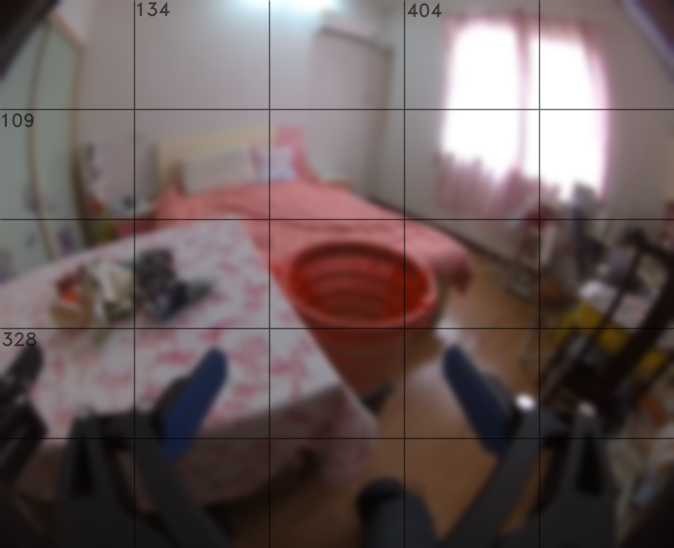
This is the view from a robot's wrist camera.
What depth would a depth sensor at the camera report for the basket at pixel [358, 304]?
~63.1 cm
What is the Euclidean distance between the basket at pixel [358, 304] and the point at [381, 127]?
~312.2 cm
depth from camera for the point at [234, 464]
~23.4 cm
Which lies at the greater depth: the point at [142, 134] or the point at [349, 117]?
The point at [349, 117]
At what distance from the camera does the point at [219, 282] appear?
~39.5 cm
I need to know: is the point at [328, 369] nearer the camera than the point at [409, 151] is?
Yep
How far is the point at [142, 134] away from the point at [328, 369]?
~258.9 cm
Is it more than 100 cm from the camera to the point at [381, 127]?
Yep
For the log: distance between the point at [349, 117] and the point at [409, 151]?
~83.3 cm
